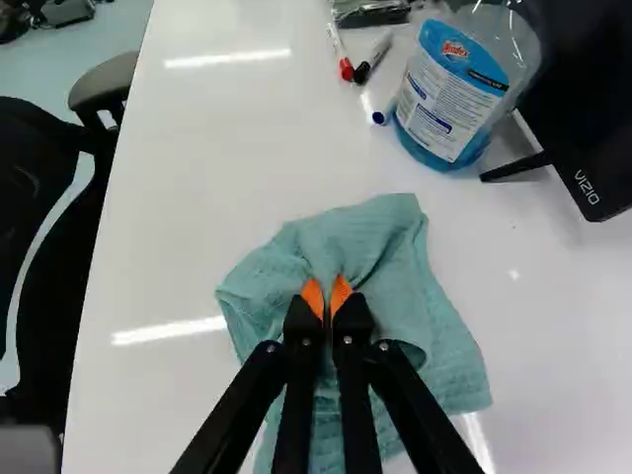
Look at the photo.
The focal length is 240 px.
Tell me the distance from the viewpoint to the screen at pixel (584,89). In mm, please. 183 mm.
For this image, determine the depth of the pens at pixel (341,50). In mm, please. 333 mm.
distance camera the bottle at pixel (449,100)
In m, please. 0.201 m.
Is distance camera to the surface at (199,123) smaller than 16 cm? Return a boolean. False
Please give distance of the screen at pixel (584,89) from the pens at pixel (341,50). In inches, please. 11.2 in.
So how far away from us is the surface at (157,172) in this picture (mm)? 262 mm.
